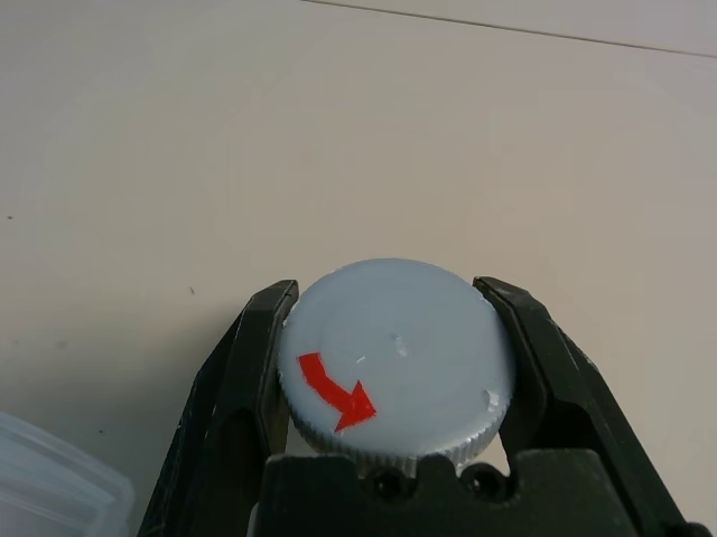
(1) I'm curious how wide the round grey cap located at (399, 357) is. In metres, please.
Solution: 0.05 m.
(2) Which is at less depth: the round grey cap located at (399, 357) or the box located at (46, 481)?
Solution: The round grey cap.
